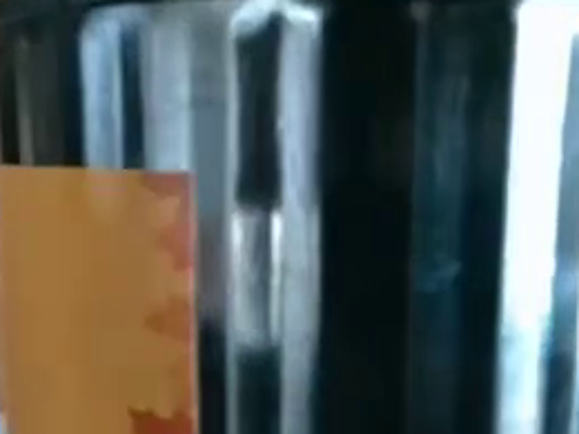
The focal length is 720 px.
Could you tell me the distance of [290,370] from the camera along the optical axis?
0.173ft

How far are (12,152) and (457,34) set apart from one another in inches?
1.42

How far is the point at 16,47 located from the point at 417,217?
34 mm

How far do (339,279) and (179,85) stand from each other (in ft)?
0.06

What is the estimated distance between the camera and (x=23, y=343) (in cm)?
5.9

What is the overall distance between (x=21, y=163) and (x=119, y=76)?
0.040 feet

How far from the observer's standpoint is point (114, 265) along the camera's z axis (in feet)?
0.18

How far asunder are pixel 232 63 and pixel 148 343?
2.2 centimetres

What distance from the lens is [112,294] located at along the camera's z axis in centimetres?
5.5

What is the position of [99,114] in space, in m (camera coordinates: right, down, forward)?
(-0.014, -0.008, 0.054)

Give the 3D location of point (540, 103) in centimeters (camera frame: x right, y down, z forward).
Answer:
(1.7, -0.8, 5.0)

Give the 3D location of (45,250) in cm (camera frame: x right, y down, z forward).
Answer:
(-1.9, 0.3, 5.7)

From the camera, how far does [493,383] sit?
0.05 metres

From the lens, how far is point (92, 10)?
5.3cm

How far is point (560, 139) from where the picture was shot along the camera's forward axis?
0.167 ft

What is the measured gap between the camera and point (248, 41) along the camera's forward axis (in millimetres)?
50

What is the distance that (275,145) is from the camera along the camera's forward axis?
51 millimetres
